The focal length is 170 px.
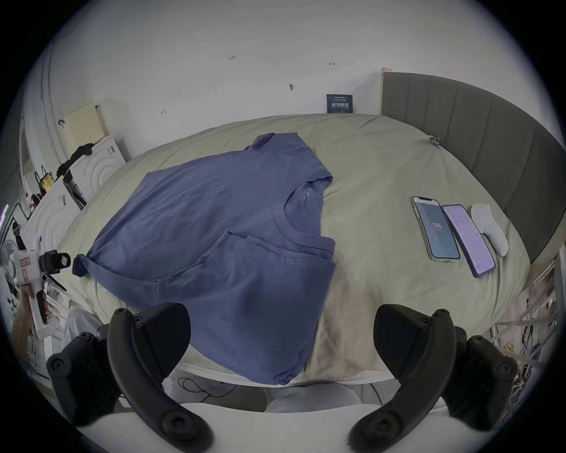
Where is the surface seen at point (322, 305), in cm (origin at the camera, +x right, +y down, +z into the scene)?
(4.6, 9.0, 17.5)

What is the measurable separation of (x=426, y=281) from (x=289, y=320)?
0.194 metres

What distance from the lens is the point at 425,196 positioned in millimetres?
265

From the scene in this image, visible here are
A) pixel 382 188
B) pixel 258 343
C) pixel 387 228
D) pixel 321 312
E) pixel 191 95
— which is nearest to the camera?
pixel 258 343

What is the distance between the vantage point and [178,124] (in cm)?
97.2

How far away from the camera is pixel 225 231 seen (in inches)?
10.31

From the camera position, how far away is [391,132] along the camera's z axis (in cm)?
47.9

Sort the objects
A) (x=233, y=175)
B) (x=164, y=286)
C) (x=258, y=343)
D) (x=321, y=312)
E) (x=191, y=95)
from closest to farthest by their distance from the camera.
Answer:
(x=258, y=343)
(x=321, y=312)
(x=164, y=286)
(x=233, y=175)
(x=191, y=95)

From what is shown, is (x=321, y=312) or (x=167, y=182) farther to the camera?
(x=167, y=182)

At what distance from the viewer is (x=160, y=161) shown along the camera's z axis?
0.630 metres

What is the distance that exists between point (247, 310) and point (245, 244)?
9.7cm

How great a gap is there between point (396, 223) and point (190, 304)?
0.330 meters

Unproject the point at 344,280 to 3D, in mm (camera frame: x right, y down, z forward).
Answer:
(76, 67, 192)

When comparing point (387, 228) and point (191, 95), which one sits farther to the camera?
point (191, 95)

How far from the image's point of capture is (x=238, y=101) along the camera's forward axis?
0.890 meters

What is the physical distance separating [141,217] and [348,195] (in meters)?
0.492

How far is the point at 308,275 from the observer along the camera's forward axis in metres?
0.200

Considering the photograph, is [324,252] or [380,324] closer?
[380,324]

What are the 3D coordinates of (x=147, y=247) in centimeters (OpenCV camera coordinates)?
(-26.6, 4.0, 25.7)

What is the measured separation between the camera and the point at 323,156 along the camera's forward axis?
400mm

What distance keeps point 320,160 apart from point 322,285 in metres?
0.307

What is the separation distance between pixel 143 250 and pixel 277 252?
269 mm

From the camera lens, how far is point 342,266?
0.204 m
